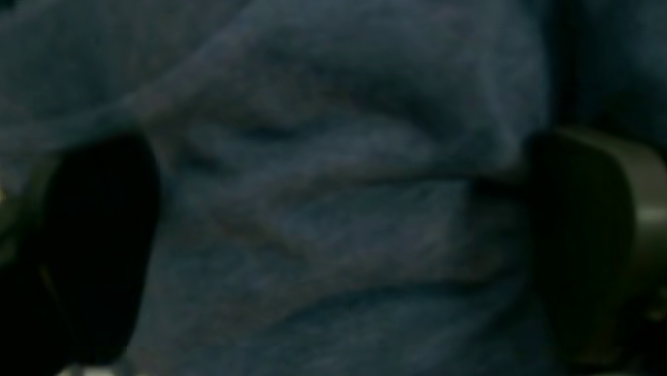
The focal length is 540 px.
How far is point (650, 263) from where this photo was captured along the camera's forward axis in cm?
6.6

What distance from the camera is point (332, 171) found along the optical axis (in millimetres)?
99

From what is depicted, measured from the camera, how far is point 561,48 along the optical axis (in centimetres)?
9.6

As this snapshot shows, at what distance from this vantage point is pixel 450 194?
9.7 centimetres

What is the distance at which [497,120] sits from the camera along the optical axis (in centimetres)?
9.3

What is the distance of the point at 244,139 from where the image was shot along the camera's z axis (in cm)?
10.4

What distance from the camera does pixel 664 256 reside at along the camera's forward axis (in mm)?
66
